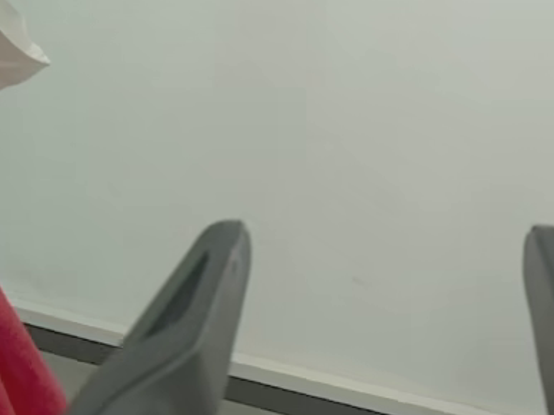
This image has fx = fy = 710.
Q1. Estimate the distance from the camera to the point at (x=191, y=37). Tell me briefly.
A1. 689 millimeters, roughly.

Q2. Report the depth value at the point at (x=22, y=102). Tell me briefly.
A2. It's 821 millimeters away.

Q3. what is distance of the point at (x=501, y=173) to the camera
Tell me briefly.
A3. I'd say 597 millimeters.

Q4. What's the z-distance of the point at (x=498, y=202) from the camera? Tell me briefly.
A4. It's about 609 millimeters away.

